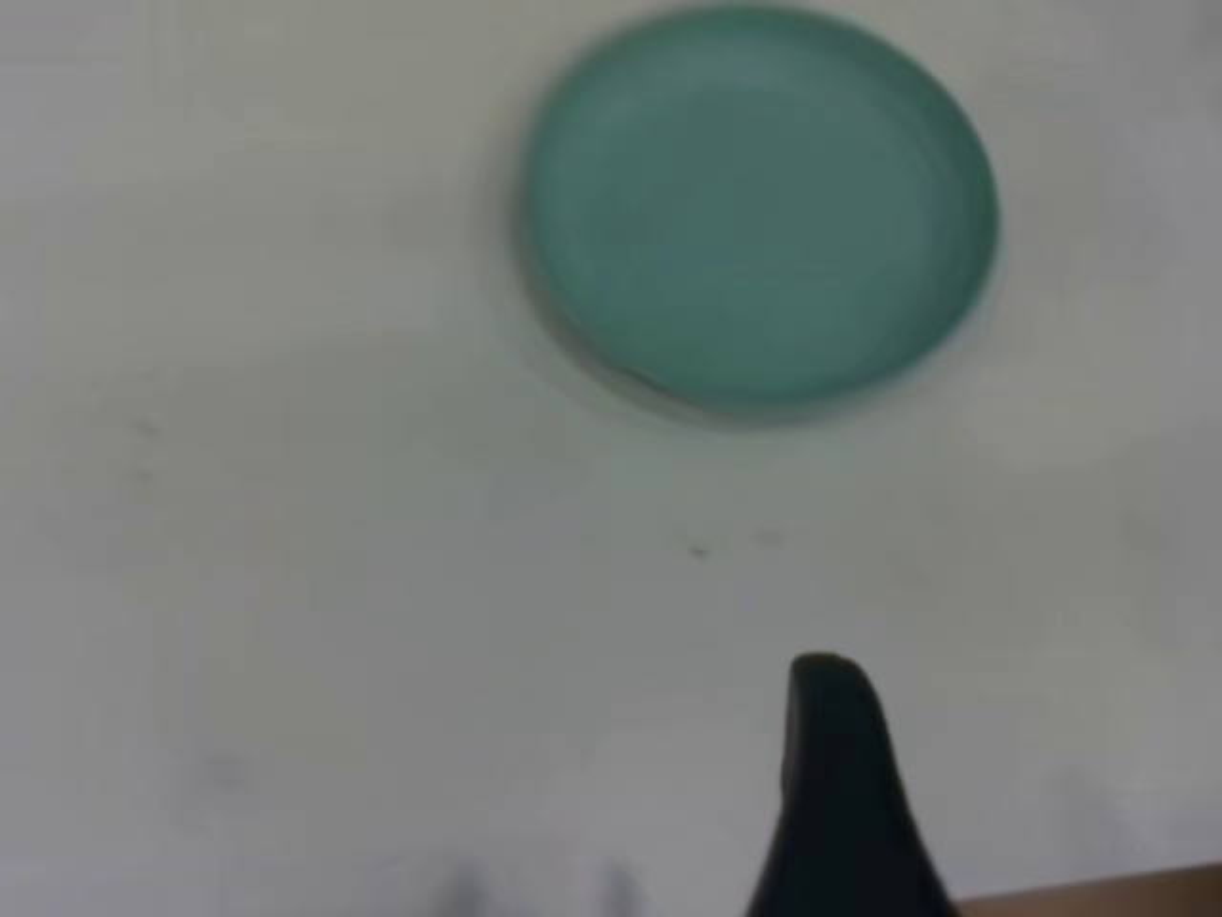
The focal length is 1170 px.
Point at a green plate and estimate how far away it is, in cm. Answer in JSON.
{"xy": [762, 207], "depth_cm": 49.3}
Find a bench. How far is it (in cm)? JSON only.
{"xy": [287, 631], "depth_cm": 41.1}
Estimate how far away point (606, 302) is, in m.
0.469
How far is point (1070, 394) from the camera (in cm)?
48.0
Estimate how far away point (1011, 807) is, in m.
0.420
